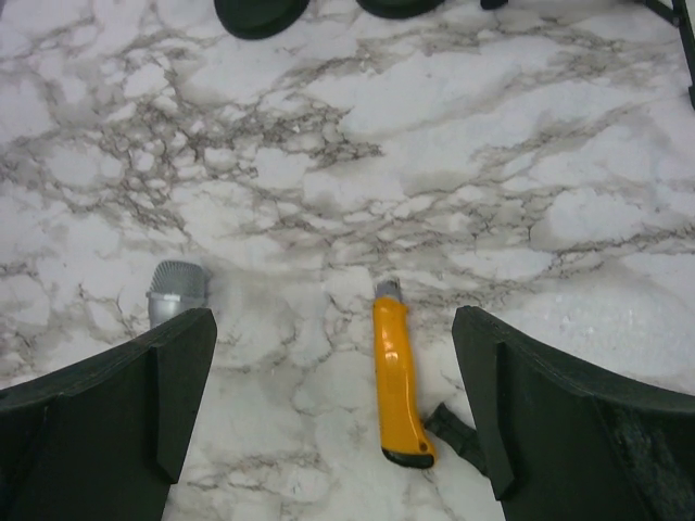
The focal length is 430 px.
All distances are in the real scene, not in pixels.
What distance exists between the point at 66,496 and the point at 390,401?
262 millimetres

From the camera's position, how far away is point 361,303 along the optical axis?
35.7 cm

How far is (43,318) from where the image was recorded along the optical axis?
44.6 cm

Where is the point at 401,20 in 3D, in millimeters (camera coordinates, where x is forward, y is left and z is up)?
(397, -48, 228)

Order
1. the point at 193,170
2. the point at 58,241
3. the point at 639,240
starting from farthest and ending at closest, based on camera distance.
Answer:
the point at 58,241 > the point at 193,170 > the point at 639,240

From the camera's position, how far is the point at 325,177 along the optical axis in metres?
0.387

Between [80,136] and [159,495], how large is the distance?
0.499 m

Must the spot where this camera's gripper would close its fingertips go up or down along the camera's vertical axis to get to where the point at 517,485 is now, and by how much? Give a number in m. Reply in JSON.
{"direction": "down", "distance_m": 0.031}

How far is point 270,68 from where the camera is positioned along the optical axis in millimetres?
427

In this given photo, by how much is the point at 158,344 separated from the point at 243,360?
0.280m

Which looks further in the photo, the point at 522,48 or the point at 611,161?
the point at 522,48

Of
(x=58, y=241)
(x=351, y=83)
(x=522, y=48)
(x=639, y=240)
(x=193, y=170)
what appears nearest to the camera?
(x=639, y=240)

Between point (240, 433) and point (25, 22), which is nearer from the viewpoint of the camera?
point (240, 433)

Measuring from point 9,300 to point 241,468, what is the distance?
33.1cm

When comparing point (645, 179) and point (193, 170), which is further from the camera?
point (193, 170)

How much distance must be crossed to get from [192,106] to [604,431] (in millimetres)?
472

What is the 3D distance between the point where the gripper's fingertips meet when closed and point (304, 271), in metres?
0.230

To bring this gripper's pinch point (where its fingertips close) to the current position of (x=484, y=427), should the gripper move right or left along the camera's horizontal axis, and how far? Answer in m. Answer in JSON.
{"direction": "right", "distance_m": 0.044}

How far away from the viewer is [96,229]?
44.9 centimetres

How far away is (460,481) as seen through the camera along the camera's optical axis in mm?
311

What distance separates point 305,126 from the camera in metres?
0.403

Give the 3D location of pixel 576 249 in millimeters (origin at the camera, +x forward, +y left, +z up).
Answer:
(320, -170, 10)

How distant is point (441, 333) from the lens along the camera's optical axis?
1.099ft

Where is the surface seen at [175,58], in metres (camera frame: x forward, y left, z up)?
(0.464, 0.192, 0.225)

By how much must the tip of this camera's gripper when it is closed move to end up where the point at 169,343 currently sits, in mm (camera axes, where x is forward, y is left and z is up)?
(-37, 42, -2)

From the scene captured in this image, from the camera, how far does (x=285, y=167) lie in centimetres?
40.1

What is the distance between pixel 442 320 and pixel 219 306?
20.1cm
